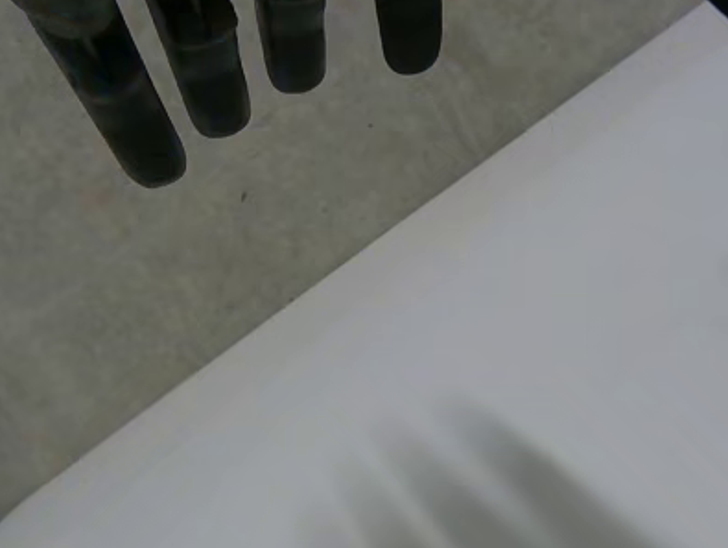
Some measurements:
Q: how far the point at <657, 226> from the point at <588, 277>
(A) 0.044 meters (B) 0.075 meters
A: A
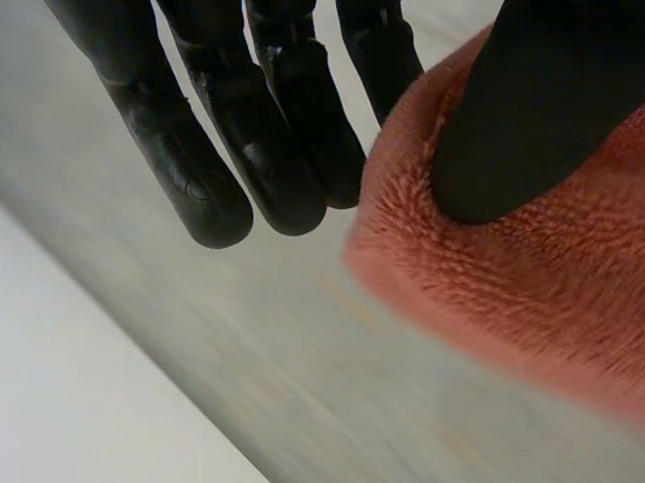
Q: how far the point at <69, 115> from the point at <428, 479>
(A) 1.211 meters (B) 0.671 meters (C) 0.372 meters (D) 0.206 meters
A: B
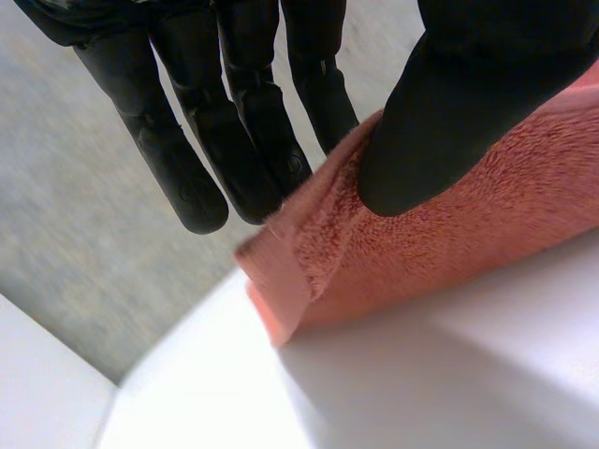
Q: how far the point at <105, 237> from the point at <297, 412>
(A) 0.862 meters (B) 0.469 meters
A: B
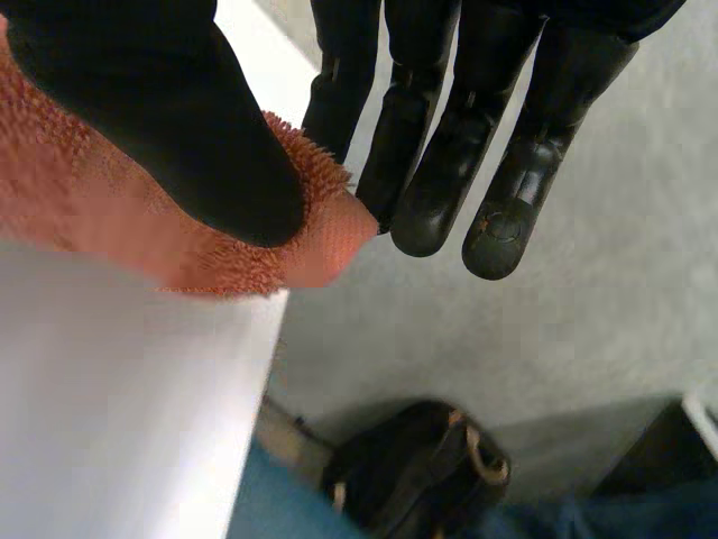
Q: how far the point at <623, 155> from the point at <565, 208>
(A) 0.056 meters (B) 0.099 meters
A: B
